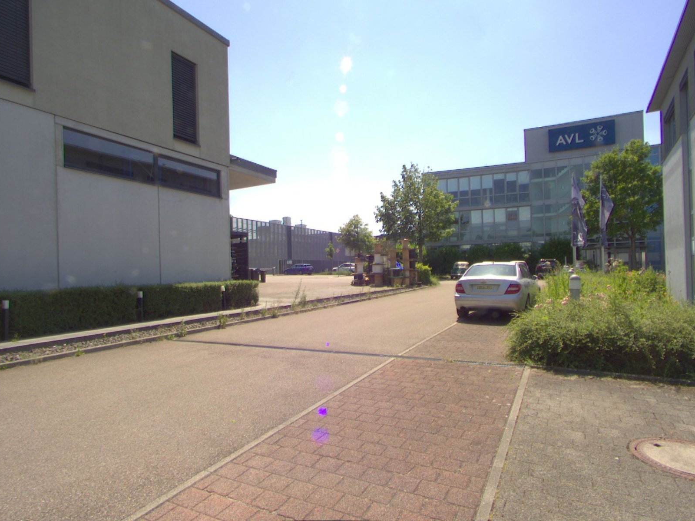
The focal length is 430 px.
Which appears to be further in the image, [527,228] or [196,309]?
[527,228]

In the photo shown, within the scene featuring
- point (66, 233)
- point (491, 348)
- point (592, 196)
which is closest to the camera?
point (491, 348)

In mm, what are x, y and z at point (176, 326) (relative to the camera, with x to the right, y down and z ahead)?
(-4036, 1498, 9854)

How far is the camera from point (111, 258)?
11.0 metres

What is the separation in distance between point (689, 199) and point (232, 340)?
1883 cm

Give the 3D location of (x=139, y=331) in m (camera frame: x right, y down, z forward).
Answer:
(-4.45, 1.46, 8.90)

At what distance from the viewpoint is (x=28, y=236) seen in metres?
9.22

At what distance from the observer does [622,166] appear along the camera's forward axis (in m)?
34.4

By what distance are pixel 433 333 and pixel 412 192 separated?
31.6 m

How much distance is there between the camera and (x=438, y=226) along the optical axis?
40380mm

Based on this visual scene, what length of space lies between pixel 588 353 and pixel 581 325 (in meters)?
0.37

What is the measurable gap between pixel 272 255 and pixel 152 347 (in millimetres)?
69135

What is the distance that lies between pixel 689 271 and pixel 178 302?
19.3 meters

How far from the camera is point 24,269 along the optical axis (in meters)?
9.13

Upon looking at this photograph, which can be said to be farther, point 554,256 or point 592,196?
point 554,256

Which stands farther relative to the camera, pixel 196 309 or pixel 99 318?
pixel 196 309

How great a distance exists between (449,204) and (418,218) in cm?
304

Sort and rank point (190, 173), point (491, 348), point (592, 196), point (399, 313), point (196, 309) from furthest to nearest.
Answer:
point (592, 196)
point (190, 173)
point (399, 313)
point (196, 309)
point (491, 348)

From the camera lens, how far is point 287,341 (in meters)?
8.34

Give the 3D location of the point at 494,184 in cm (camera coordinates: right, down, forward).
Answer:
(1562, -781, 4659)

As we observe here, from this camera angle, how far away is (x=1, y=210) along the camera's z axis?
8.73 m

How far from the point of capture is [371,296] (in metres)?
19.5

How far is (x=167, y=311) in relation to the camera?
36.7 ft
